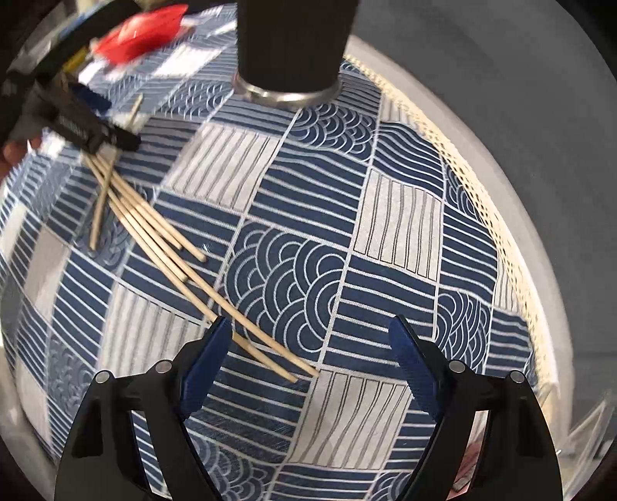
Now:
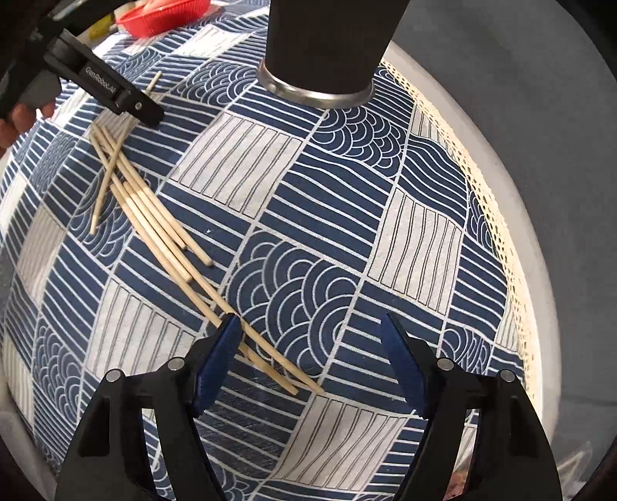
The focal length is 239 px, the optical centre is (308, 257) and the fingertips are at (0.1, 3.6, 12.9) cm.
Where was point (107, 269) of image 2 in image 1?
[113, 276]
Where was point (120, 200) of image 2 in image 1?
[118, 213]
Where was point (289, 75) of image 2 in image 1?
[262, 81]
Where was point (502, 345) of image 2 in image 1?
[501, 307]
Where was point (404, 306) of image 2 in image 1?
[393, 275]
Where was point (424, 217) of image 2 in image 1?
[401, 192]
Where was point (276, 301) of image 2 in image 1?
[271, 282]
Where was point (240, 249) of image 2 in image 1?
[233, 240]
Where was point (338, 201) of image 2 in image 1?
[317, 188]
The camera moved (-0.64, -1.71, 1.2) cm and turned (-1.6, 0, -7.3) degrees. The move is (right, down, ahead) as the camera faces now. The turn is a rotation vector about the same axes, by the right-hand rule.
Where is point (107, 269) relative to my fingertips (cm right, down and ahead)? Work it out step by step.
Same point in image 1: (113, 276)
Lens distortion: too large to triangulate
Estimated depth ≈ 12.3 cm
Right of the camera ≈ -14.2 cm
Down from the camera ≈ 0.9 cm
Offset = (right, down, depth) - fingertips = (-14.2, 0.9, 12.3) - (0.1, 3.6, 12.9) = (-14.3, -2.7, -0.6) cm
Would the fingertips close on that exact spot? no
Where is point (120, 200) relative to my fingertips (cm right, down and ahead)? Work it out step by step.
Same point in image 1: (118, 213)
Lens distortion: too large to triangulate
Estimated depth ≈ 13.5 cm
Right of the camera ≈ -14.2 cm
Down from the camera ≈ -4.3 cm
Offset = (right, down, depth) - fingertips = (-14.2, -4.3, 13.5) - (0.1, 3.6, 12.9) = (-14.3, -7.9, 0.6) cm
Would the fingertips close on that exact spot? no
